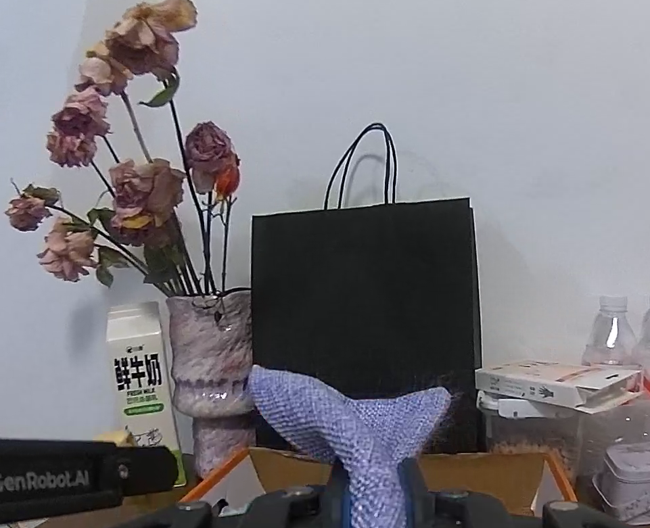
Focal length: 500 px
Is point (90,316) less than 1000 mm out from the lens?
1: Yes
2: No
1
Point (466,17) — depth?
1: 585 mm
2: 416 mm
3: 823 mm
1
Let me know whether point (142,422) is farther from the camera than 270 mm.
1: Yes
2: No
1
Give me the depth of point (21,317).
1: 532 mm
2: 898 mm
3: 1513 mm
2
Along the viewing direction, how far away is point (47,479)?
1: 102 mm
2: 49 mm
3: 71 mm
1
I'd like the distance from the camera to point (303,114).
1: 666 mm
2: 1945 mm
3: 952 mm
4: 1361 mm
1
